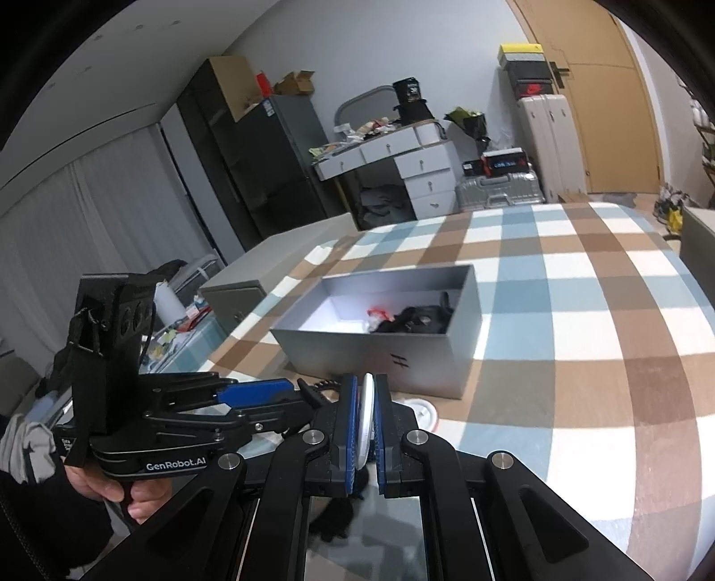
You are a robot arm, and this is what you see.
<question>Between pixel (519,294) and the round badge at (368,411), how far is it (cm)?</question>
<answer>23.8cm</answer>
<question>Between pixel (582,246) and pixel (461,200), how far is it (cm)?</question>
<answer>119.0cm</answer>
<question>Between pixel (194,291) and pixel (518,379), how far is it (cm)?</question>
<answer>181.9cm</answer>
